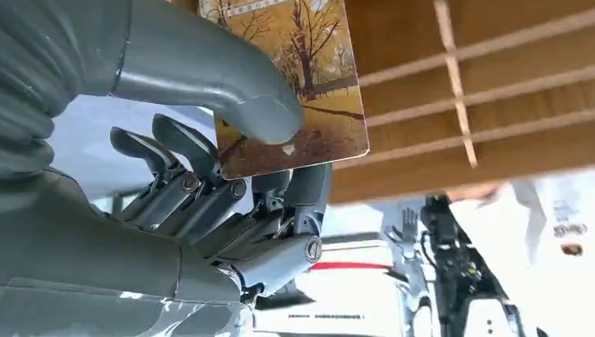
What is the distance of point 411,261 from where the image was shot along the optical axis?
1.861 m

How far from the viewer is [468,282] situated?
6.031 feet

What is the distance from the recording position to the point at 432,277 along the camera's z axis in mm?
1869

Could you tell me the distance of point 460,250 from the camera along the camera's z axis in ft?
6.091

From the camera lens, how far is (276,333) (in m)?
7.433

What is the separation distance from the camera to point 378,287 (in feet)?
23.464

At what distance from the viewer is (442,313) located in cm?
181.1
